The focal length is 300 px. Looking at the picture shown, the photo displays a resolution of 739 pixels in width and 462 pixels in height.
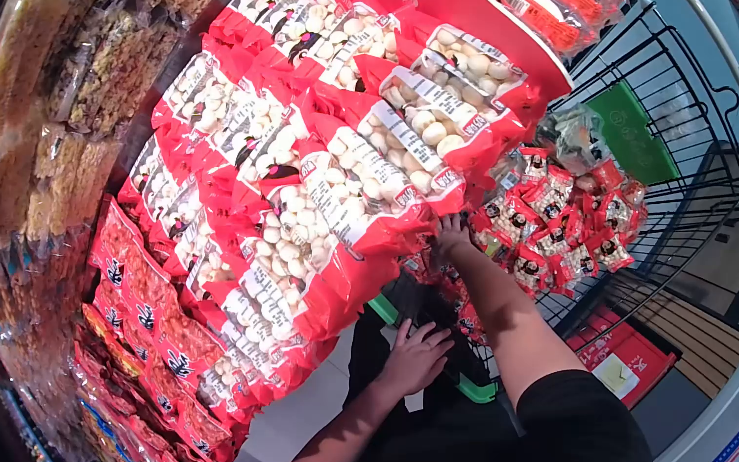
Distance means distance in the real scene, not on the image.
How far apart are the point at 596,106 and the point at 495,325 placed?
553 mm

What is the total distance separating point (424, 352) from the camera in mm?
491

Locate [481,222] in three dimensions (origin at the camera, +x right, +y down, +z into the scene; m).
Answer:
(0.257, -0.019, 0.658)

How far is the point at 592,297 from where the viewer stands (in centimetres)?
103.5

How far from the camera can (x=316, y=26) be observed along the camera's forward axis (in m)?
0.190

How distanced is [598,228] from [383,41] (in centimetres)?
63.6

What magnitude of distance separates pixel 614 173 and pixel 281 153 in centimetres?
68.5

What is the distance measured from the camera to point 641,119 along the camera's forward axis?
0.406 meters

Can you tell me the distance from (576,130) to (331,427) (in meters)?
0.771

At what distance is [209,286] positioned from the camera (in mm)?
213

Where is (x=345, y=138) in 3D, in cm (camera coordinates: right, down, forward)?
(-1.5, -5.6, 17.8)

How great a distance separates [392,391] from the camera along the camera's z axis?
0.453 meters

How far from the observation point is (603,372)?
731 millimetres

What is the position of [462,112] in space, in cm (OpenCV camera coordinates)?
(5.0, -6.6, 15.2)

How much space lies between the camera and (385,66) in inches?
6.41

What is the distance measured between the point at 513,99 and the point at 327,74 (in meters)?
0.120

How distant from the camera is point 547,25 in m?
0.140
